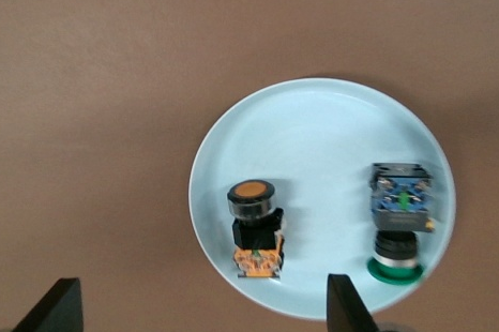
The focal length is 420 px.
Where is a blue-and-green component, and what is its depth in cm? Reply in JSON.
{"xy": [399, 184], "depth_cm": 26.9}
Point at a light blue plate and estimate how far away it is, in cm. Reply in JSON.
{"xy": [310, 136], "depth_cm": 29.8}
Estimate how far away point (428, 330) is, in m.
0.32
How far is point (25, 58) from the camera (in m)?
0.33
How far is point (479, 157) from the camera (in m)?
0.28
